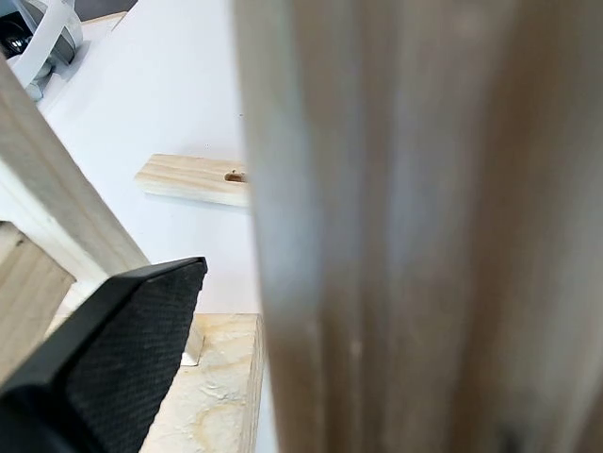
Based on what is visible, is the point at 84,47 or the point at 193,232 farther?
the point at 84,47

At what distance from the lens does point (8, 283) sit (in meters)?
0.08

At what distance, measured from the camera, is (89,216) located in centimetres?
8.9

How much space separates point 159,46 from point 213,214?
349 millimetres

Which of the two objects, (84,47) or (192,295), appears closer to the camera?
(192,295)

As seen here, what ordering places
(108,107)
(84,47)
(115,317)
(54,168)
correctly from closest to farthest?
(115,317)
(54,168)
(108,107)
(84,47)

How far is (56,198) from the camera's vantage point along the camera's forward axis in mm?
78

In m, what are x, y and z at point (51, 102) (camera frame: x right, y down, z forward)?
(-0.386, -0.217, 0.426)

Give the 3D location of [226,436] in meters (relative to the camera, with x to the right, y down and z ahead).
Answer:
(-0.043, 0.100, 0.151)

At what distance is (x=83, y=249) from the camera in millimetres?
88

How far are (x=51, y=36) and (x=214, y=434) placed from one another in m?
0.58

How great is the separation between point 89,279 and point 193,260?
4.5 centimetres

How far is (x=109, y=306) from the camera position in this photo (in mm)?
57

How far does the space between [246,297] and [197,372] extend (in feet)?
0.19

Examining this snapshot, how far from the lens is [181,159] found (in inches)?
10.58

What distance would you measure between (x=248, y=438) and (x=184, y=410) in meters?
0.04

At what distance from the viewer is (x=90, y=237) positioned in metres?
0.09

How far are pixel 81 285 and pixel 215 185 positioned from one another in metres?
0.16

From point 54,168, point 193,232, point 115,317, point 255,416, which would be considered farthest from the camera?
point 193,232

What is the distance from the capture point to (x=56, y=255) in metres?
0.09

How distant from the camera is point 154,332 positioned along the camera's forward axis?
65 mm

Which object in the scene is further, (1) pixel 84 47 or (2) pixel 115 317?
(1) pixel 84 47

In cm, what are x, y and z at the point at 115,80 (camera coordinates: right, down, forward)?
(-27.6, -23.8, 40.9)
